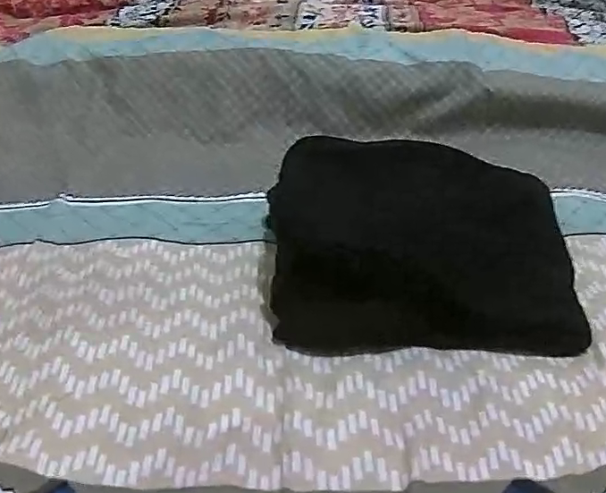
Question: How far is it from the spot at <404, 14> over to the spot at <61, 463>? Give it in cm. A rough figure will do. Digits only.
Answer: 83

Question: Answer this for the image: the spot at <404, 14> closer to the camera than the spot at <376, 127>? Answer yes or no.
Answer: no

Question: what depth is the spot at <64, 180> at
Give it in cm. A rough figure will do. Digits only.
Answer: 70

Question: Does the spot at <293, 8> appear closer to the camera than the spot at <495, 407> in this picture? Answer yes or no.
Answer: no

